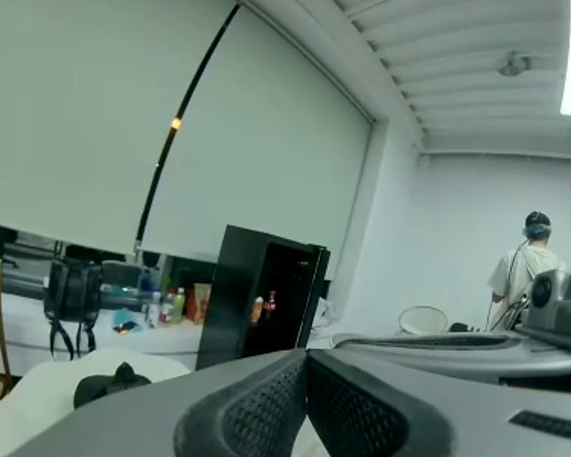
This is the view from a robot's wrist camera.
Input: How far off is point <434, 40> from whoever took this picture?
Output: ~4.3 feet
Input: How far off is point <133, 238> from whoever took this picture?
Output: ~3.6 feet
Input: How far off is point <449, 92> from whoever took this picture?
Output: ~5.8 feet
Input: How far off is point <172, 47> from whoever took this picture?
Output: ~3.4 feet
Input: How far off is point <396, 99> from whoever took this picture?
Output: ~6.8 feet
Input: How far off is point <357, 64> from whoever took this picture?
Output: ~5.5 feet
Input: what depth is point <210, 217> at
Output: ~4.4 feet
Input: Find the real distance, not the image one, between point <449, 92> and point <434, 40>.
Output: ~2.2 feet
